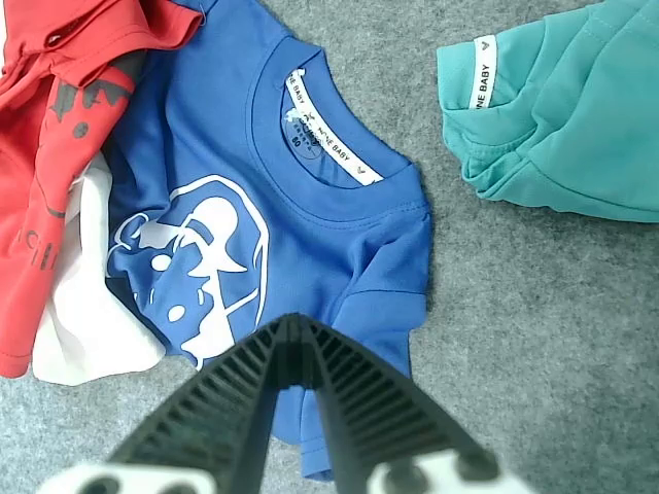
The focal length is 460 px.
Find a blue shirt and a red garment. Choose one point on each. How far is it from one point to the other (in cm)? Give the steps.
Blue shirt: pixel (241, 223), depth ~ 28.5 cm
Red garment: pixel (67, 84), depth ~ 27.7 cm
Gap across the image ~ 13.1 cm
Depth gap = 28.5 - 27.7 = 0.8 cm
Straight-line distance = sqrt(gap across the image**2 + depth gap**2) = sqrt(13.1**2 + 0.8**2) = 13.1 cm
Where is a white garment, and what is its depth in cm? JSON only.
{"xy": [90, 339], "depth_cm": 29.8}
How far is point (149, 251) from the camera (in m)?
0.290
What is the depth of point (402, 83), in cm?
27.3
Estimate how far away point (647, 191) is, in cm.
21.7
